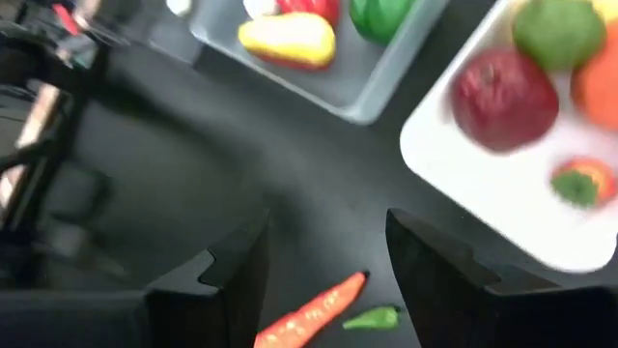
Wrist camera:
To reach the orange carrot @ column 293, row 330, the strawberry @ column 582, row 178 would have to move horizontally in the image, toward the left.
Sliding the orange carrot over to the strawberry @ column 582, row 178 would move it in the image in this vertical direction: up.
